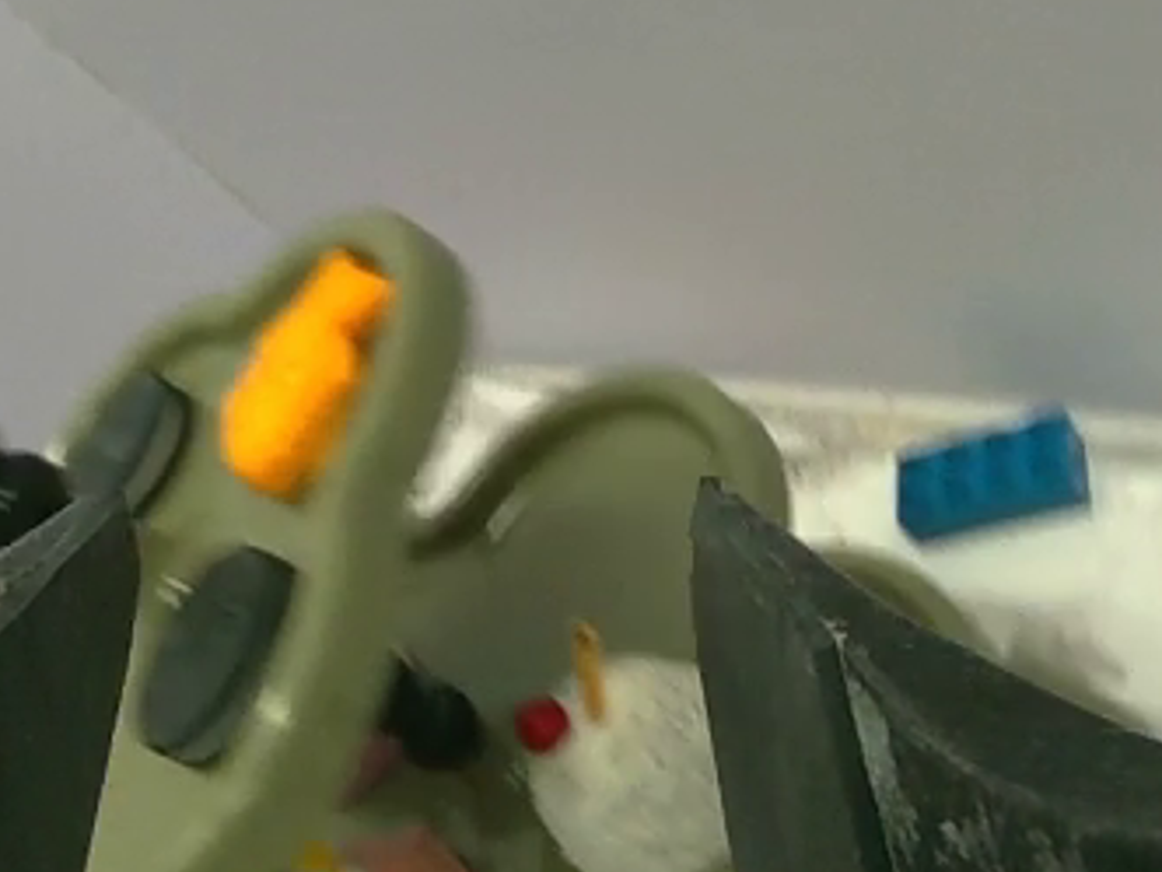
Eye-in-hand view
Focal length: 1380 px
1. With y growing downward, would a filter keeping objects whose y is smaller than the y of the blue brick at (x=992, y=481) keep the white cupcake?
No.
2. Suppose the blue brick at (x=992, y=481) and the white cupcake traded spots. Would the blue brick at (x=992, y=481) then be nearer the camera than the white cupcake?
Yes.
3. Which way does the white cupcake slide in the picture if it's pulled away from the blue brick at (x=992, y=481), right or left?
Left.
4. If the aim is to nudge the blue brick at (x=992, y=481) so it ends up further from the white cupcake, should the gripper contact the blue brick at (x=992, y=481) on its right or left side from the camera's perspective?
Left.
5. If a level laser beam moves upward across the image from its bottom, which of the blue brick at (x=992, y=481) or the white cupcake does it cross first?
The white cupcake.
